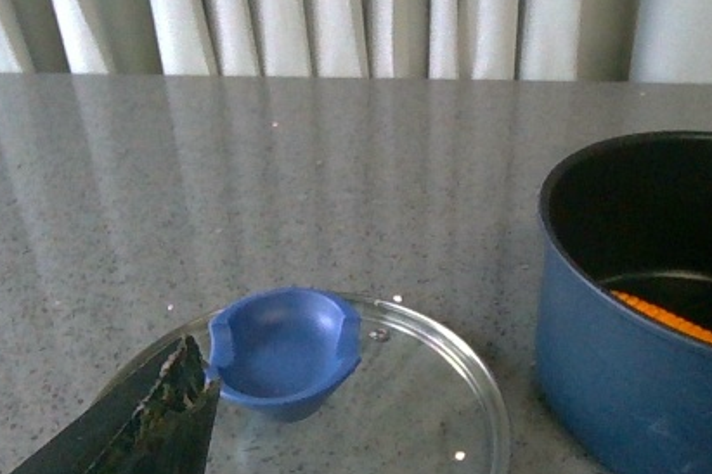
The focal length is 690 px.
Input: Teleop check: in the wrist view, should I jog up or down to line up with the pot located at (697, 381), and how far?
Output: down 8.3 cm
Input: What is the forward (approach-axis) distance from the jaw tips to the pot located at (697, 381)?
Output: 7.7 cm
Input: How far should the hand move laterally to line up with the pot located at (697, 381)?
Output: right 7.7 cm
